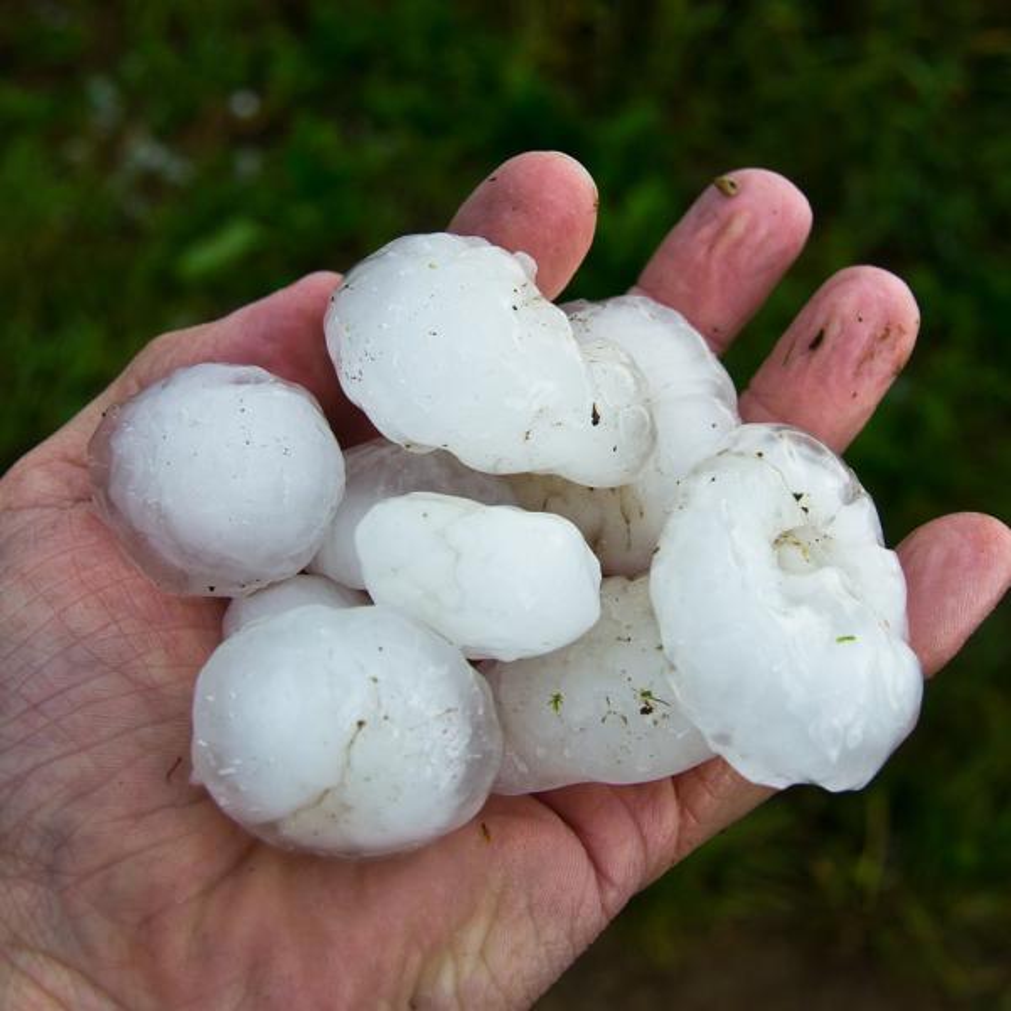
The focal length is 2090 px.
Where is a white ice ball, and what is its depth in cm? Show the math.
Position in the image: (786, 614)
Opposite edges: (742, 428), (829, 789)
Size in the image = sqrt((829 - 742)**2 + (789 - 428)**2) = 371 px
Actual size ~ 5.7 cm
Depth = focal length * actual size / size in the image = 2090 * 5.7 / 371 = 32.1 cm
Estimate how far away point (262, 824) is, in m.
0.315
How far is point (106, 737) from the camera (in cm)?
32.9
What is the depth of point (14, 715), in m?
0.333
